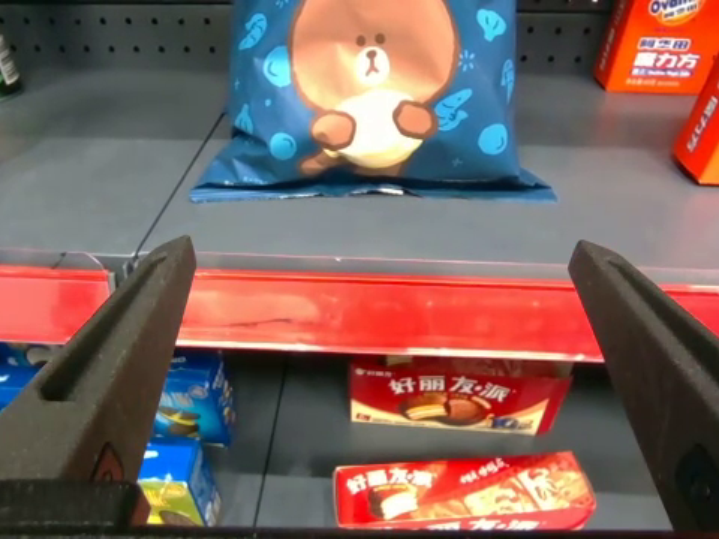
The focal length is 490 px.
Operator: the depth at the blue snack bag at [376, 90] (centimeters)? Round it. Don't use digits.
Robot: Twenty-six centimetres.
Operator: Work out whether the spot at pixel [450, 457] or the spot at pixel [128, 370] is the more distant one.
Robot: The spot at pixel [450, 457].
Operator: Is it the spot at pixel [625, 469] or the spot at pixel [3, 174] that's closer to the camera?
Robot: The spot at pixel [3, 174].
Operator: camera to the spot at pixel [312, 425] distance pls
(Unit: centimeters) Round it. Don't use digits.
Robot: Sixty-three centimetres.
